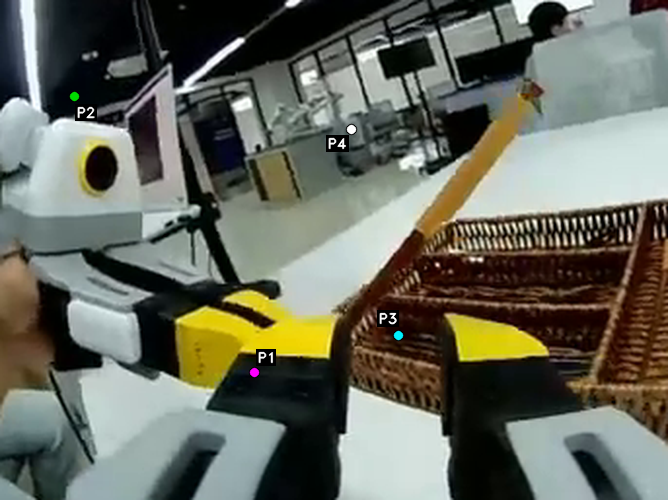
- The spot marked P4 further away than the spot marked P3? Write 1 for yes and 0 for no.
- 1
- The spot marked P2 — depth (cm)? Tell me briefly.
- Looks like 488.6cm.
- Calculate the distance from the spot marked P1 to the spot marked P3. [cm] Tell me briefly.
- Just about 34.1cm.
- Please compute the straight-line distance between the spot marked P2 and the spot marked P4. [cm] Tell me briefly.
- approx 415.2cm
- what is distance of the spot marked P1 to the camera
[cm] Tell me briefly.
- Close to 8.2cm.
